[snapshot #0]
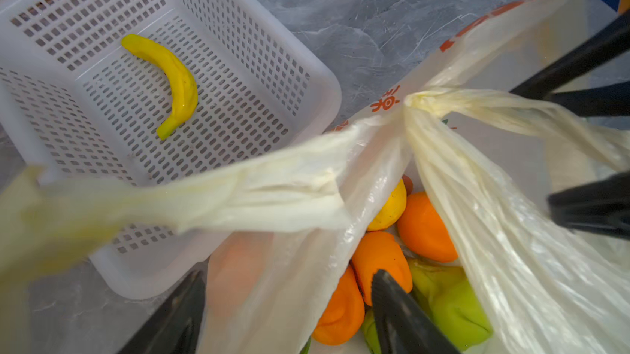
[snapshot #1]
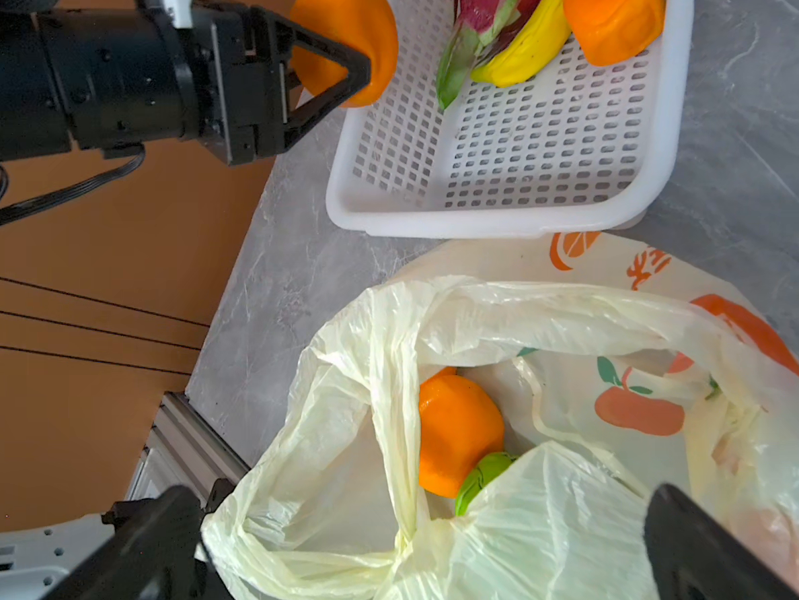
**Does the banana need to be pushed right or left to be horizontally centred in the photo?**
Left

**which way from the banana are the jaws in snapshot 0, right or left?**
Right

